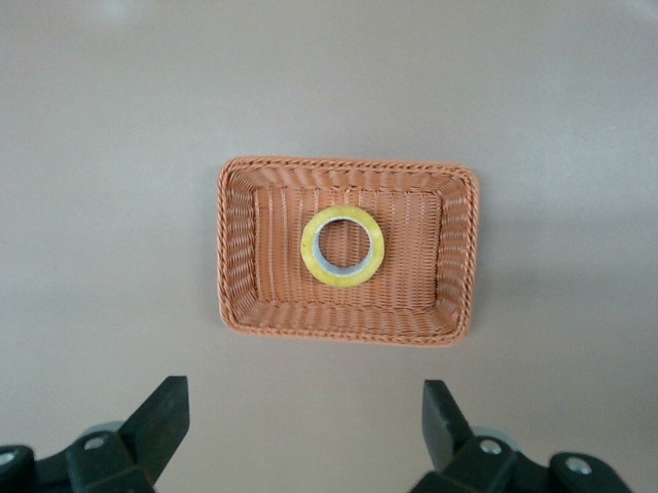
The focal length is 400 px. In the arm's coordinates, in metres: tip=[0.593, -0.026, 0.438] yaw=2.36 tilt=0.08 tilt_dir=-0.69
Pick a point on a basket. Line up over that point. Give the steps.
Basket: pixel (414, 302)
Spot straight below the gripper: (347, 266)
Error right in the picture ~ 0.098 m
Error up in the picture ~ -0.056 m
Picture right, in the arm's axes = (cos(yaw), sin(yaw)) = (cos(2.36), sin(2.36)) = (-0.710, 0.704)
Picture up, in the arm's axes = (-sin(yaw), cos(yaw)) = (-0.704, -0.710)
Move = error right * picture right + error up * picture up = 0.098 * (-0.710, 0.704) + (-0.056) * (-0.704, -0.710) = (-0.030, 0.109) m
Goal = tip + move = (0.593, -0.026) + (-0.030, 0.109) = (0.563, 0.083) m
Distance to move = sqrt((-0.030)**2 + 0.109**2) = 0.113 m
Lined up already (within 0.02 m)? 0.113 >= 0.02, so no
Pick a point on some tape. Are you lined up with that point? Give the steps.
Tape: pixel (336, 276)
Spot straight below the gripper: (347, 266)
Error right in the picture ~ -0.013 m
Error up in the picture ~ -0.011 m
Picture right, in the arm's axes = (cos(yaw), sin(yaw)) = (cos(2.36), sin(2.36)) = (-0.710, 0.704)
Picture up, in the arm's axes = (-sin(yaw), cos(yaw)) = (-0.704, -0.710)
Move = error right * picture right + error up * picture up = -0.013 * (-0.710, 0.704) + (-0.011) * (-0.704, -0.710) = (0.017, -0.001) m
Goal = tip + move = (0.593, -0.026) + (0.017, -0.001) = (0.610, -0.027) m
Distance to move = sqrt(0.017**2 + (-0.001)**2) = 0.017 m
Lined up (within 0.02 m)? 0.017 < 0.02, so yes
